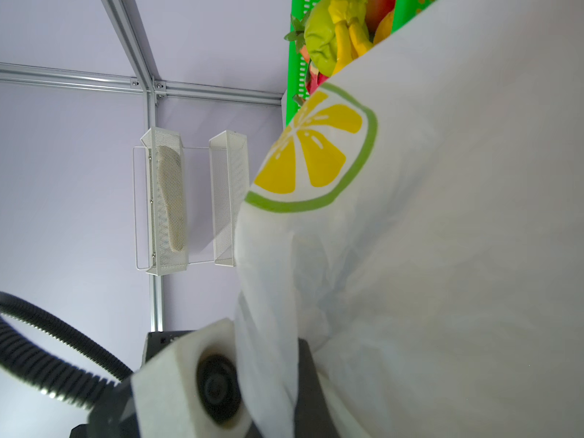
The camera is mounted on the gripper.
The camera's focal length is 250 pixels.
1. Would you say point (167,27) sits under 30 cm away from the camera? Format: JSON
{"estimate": false}
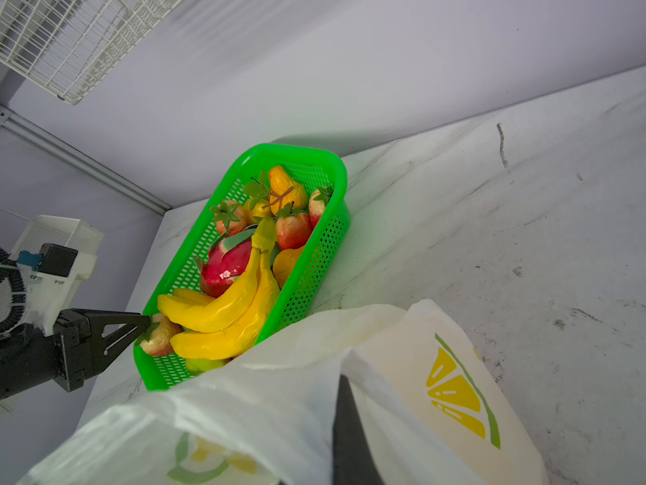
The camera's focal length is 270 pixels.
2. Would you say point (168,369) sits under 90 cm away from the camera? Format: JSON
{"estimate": true}
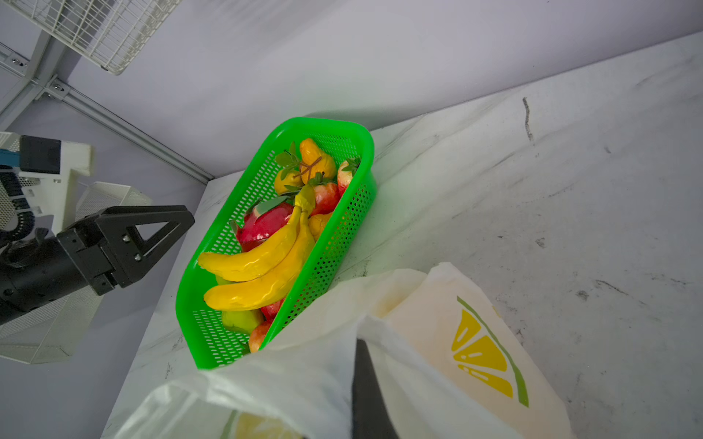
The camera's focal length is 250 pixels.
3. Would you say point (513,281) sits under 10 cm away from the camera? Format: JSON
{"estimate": false}
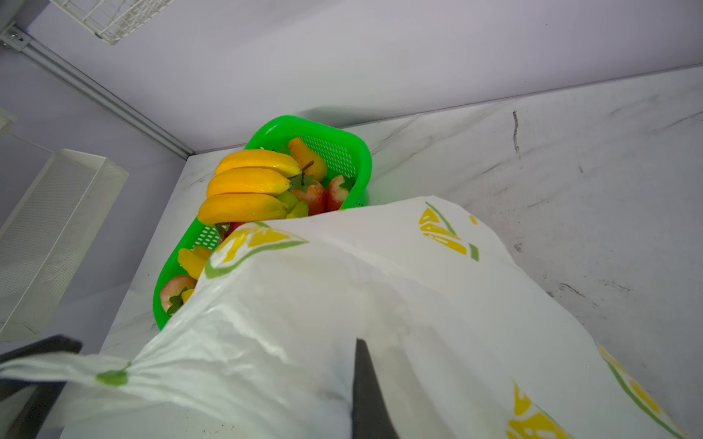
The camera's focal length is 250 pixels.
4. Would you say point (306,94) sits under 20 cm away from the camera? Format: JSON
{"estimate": false}
